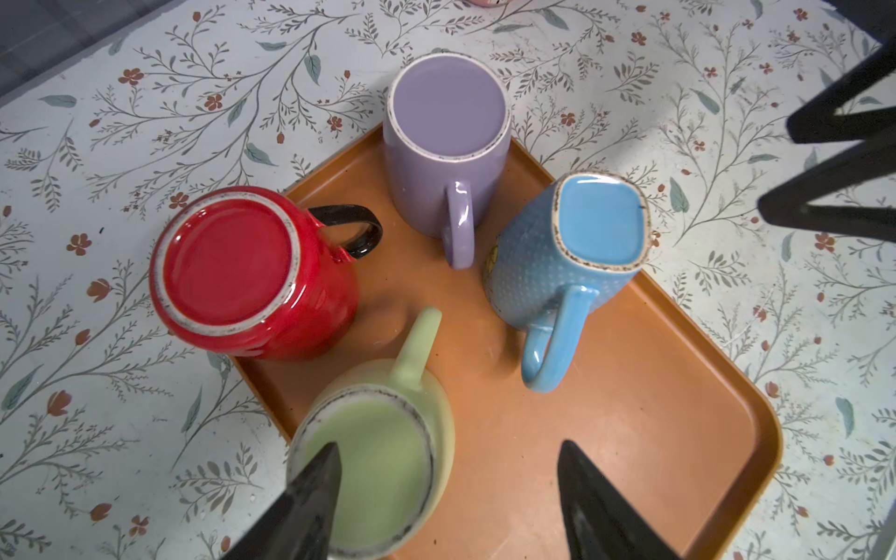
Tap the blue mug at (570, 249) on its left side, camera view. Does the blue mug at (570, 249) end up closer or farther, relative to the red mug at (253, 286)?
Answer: Farther.
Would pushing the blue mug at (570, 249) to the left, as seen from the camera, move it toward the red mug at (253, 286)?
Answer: Yes.
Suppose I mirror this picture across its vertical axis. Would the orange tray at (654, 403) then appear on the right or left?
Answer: Left.
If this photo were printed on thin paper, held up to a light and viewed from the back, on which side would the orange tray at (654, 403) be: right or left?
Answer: Left.
